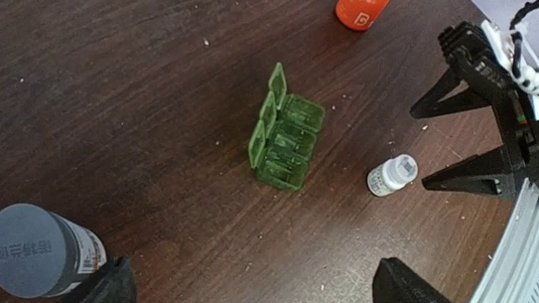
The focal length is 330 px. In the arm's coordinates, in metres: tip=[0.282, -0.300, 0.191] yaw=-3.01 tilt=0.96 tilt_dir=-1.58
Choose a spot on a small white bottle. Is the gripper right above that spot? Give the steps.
Small white bottle: at (396, 171)
Spot straight below the gripper: (209, 279)
Gap right in the picture ≈ 0.156 m
Gap up in the picture ≈ 0.088 m
Picture right, in the arm's axes = (cos(yaw), sin(yaw)) = (cos(-3.01), sin(-3.01)) = (-0.991, -0.131)
Picture up, in the arm's axes = (-sin(yaw), cos(yaw)) = (0.131, -0.991)
Move = gap right * picture right + gap up * picture up = 0.156 * (-0.991, -0.131) + 0.088 * (0.131, -0.991) = (-0.143, -0.108) m
New position = tip + move = (0.282, -0.300) + (-0.143, -0.108) = (0.139, -0.408) m
Distance to move = sqrt((-0.143)^2 + (-0.108)^2) = 0.179 m
Lined up (within 0.02 m)? 0.179 >= 0.02, so no
